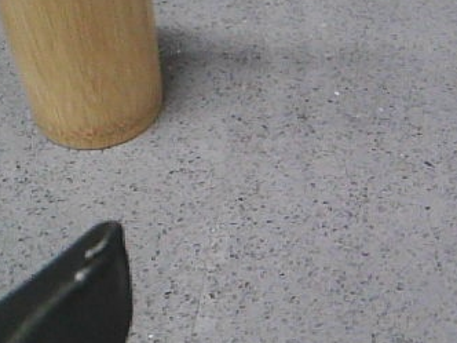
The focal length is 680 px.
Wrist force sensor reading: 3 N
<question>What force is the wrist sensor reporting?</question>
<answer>3 N</answer>
<question>On which side, left or right, of the fingers is the yellow-brown bamboo holder seen at (73, 19)? Tell me briefly.</question>
<answer>left</answer>
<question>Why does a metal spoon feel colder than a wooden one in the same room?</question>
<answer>Metal conducts heat away from your hand faster than wood does.</answer>
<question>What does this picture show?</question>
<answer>It shows the lower part of a yellow-brown bamboo cylinder on a speckled grey surface, with a dark gripper part at the lower left.</answer>
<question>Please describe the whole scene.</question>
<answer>A smooth, yellow-brown bamboo cylinder stands on a grey surface covered in small dark specks, with its top out of view. A blurry black shape, probably part of the gripper, comes in from the lower left corner. The rest of the surface is empty.</answer>
